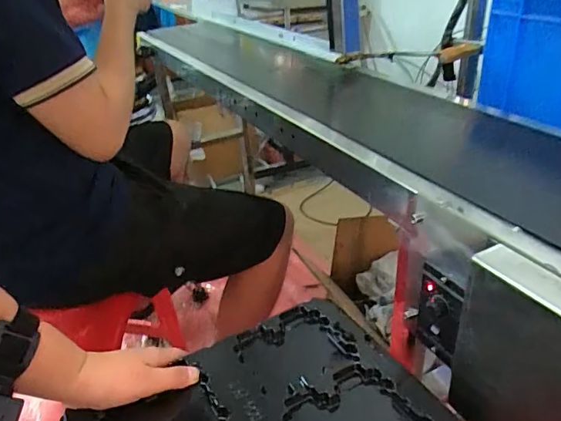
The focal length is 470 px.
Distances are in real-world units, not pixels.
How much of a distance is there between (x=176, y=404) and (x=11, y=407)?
0.140 meters

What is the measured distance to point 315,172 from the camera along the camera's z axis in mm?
2164

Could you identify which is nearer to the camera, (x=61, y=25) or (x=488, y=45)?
(x=61, y=25)

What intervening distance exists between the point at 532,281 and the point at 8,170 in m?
0.648

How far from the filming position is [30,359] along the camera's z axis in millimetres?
386

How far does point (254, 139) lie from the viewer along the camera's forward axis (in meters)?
2.329

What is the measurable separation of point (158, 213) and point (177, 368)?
0.409 meters

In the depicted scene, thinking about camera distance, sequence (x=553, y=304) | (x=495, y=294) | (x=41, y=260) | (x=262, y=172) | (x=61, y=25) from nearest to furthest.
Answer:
1. (x=553, y=304)
2. (x=495, y=294)
3. (x=61, y=25)
4. (x=41, y=260)
5. (x=262, y=172)

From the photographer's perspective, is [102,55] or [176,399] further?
[102,55]

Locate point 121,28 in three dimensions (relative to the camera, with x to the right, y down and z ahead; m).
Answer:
(-0.246, -0.282, 0.729)

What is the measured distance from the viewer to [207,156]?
84.52 inches

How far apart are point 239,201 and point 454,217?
591 mm

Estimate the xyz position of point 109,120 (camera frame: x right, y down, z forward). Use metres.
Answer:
(-0.228, -0.120, 0.630)

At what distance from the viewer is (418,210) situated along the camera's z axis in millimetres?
459

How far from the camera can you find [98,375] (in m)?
0.419

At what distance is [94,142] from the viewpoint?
641 mm

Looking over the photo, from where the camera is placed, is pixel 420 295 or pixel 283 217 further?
pixel 283 217

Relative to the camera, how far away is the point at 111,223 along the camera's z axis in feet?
2.539

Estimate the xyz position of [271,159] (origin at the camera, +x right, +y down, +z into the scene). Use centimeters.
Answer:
(-4.4, -25.4, 232.7)

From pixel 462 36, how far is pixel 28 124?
94.0 centimetres

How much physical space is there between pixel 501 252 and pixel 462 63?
2.693ft

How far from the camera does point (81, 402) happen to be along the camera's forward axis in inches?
16.07

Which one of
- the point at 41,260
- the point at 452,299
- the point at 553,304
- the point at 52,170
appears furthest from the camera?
the point at 41,260
